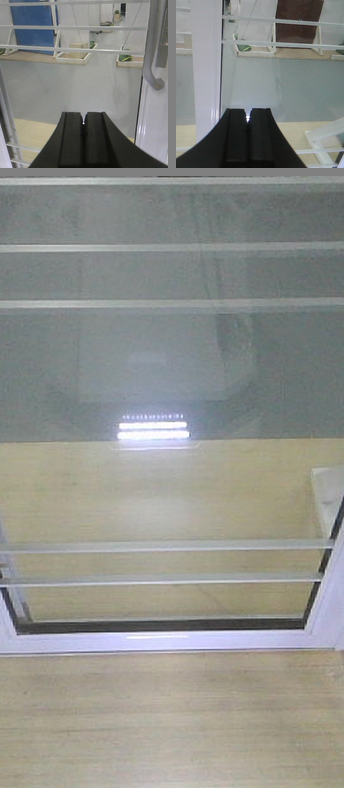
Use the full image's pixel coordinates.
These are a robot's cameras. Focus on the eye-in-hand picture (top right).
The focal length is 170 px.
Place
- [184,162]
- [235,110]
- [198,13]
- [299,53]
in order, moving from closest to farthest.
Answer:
1. [184,162]
2. [235,110]
3. [198,13]
4. [299,53]

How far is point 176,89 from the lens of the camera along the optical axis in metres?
0.537

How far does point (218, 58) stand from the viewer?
1.590 feet

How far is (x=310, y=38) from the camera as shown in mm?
530

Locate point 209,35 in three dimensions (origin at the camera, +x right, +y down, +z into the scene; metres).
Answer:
(-0.135, -0.129, 0.449)

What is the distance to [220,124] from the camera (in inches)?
3.66

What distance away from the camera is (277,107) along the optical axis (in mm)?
657

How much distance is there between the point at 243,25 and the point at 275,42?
0.362ft

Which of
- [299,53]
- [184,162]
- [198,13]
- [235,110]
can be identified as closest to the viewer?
[184,162]

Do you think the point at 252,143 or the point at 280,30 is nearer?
the point at 252,143

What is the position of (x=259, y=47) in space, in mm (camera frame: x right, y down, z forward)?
(-3, -109, 516)

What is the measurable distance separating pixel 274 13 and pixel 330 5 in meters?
0.159

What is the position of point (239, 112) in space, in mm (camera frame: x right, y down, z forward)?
(-13, 18, 106)

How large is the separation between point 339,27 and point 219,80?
395 millimetres

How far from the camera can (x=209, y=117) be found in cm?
58.5

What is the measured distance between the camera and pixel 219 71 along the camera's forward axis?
501mm

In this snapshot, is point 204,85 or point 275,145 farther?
point 204,85

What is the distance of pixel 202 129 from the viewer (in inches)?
23.97

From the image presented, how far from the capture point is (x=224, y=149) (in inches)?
2.92

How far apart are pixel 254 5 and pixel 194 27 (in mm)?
170

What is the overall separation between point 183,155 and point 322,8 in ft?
1.736

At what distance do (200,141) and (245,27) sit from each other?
1.432 ft

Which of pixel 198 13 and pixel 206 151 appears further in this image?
pixel 198 13
